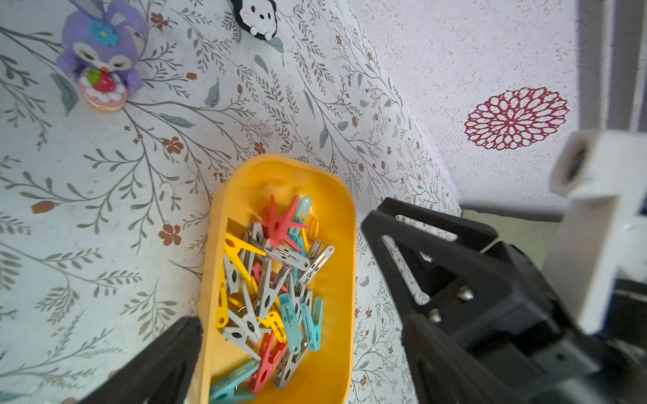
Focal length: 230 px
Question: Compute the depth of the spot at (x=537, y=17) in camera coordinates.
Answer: 36.5 centimeters

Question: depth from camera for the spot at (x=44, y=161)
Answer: 15.6 centimeters

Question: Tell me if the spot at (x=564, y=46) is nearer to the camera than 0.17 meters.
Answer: Nope

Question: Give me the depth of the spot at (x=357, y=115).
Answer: 40.4 centimeters

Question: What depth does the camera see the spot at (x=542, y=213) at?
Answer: 69.2 centimeters

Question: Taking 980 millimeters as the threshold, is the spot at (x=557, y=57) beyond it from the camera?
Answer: Nope

